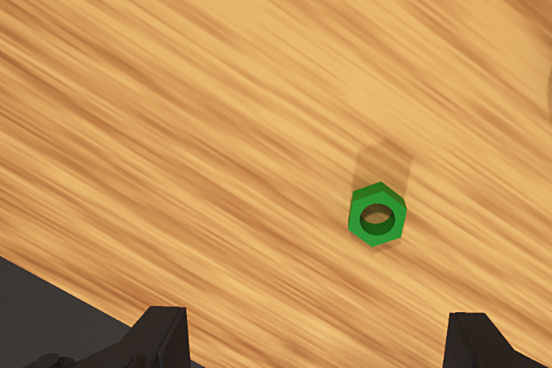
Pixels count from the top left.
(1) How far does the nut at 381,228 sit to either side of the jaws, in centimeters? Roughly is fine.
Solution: Just about 4 cm right.
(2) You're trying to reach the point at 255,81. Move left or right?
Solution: My answer: left.
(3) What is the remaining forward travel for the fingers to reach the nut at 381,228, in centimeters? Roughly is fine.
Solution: 15 cm or so.
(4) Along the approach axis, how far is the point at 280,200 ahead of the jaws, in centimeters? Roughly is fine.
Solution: Looks like 16 cm.
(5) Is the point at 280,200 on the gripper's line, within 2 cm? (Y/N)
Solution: N.
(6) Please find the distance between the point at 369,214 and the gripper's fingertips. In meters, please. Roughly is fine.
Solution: The point at 369,214 is 0.17 m away.
